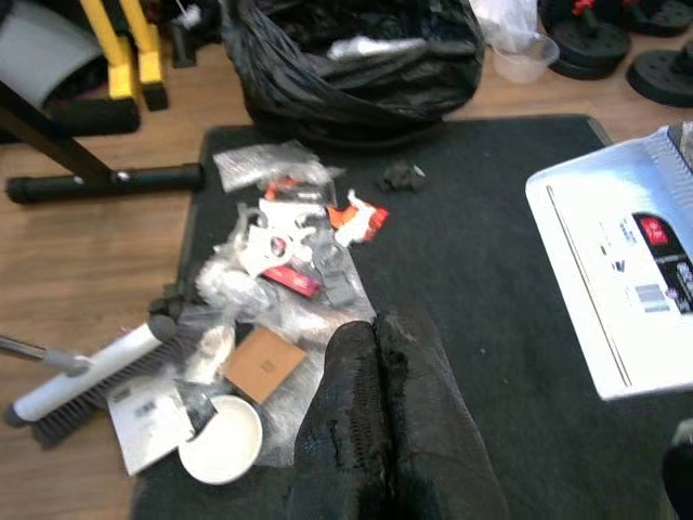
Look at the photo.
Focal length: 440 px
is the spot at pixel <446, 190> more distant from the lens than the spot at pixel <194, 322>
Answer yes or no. yes
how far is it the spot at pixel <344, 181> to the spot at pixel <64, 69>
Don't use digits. seventy centimetres
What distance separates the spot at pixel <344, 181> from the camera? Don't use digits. ninety-two centimetres
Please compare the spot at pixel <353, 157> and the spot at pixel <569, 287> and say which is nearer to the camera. the spot at pixel <569, 287>
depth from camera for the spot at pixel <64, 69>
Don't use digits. one hundred centimetres
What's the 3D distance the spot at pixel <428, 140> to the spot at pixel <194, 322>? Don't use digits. sixty-four centimetres
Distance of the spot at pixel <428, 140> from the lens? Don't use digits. one hundred centimetres
